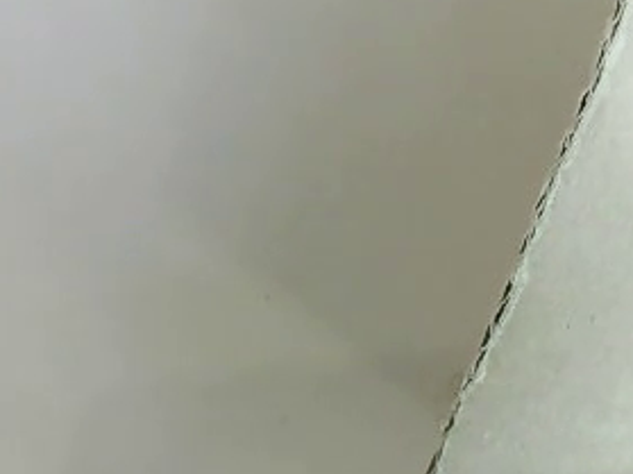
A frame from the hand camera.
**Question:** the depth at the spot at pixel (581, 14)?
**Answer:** 256 mm

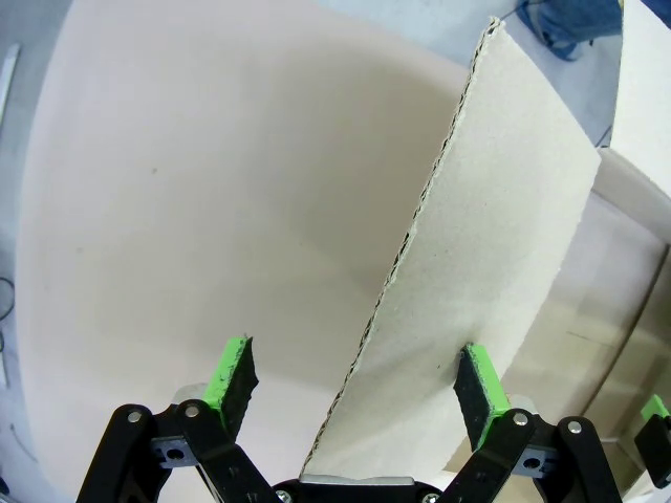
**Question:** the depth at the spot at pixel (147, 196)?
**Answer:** 255 mm

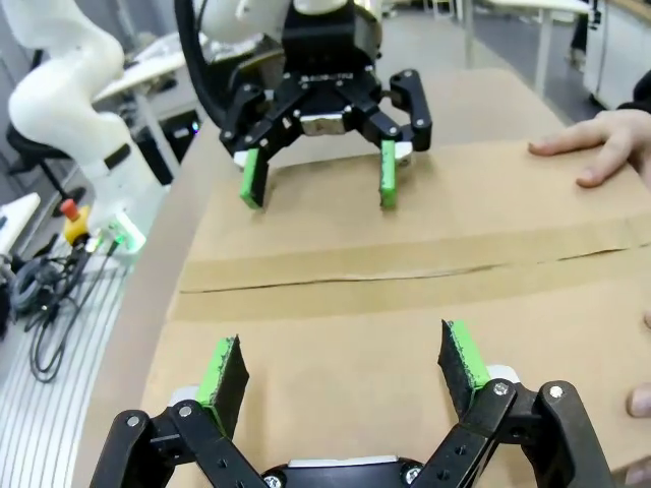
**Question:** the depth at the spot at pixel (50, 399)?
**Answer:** 460 mm

